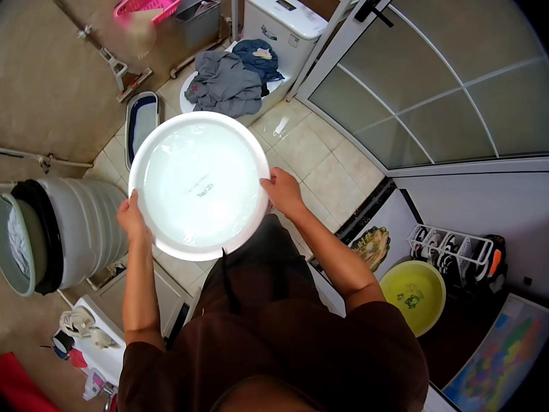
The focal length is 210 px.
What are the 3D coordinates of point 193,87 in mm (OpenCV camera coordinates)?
(-358, -533, 789)

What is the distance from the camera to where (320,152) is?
1387 mm

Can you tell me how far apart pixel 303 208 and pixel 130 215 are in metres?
0.368

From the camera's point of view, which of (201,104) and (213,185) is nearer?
(213,185)

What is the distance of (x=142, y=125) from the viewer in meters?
1.086

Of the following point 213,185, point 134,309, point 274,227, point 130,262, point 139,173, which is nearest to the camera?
point 134,309

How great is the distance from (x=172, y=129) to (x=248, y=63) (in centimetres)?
56.9

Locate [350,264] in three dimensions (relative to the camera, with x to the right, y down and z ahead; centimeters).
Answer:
(14.2, 10.9, 36.5)

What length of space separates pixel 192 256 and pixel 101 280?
1.164 meters

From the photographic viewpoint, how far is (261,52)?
2.416 feet

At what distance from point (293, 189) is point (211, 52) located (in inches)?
28.32

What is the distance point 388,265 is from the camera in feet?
5.186

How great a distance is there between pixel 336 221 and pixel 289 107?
86.3 centimetres

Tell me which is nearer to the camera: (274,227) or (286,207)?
(286,207)

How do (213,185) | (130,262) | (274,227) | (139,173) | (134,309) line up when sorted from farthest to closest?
(274,227) > (213,185) > (139,173) > (130,262) > (134,309)

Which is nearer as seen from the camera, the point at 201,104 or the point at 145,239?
the point at 145,239

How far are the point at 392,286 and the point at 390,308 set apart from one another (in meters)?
1.620

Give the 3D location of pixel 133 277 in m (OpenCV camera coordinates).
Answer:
(-0.286, 0.152, 0.347)

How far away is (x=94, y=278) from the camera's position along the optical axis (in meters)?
0.969

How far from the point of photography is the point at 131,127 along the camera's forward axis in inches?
42.66

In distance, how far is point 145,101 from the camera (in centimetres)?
104.8

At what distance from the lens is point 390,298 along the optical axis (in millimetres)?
1593

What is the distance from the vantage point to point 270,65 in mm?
763
